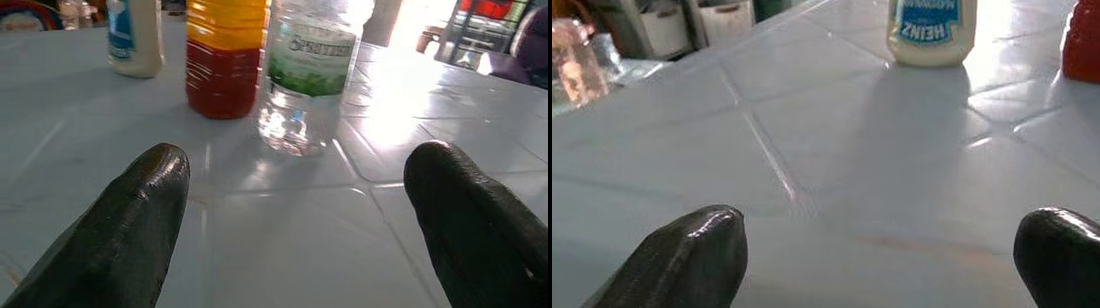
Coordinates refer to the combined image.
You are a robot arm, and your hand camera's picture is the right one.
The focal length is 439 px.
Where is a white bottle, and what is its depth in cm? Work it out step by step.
Position in the image: (932, 1)
Edge pixels: (889, 3), (976, 7)
Size in the image = sqrt((976 - 889)**2 + (7 - 3)**2) = 87 px
True size ~ 5.5 cm
Distance from the camera = focal length * true size / size in the image = 439 * 5.5 / 87 = 27.8 cm
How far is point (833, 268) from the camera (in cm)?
13.4
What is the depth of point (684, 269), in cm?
7.0
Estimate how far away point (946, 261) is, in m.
0.136
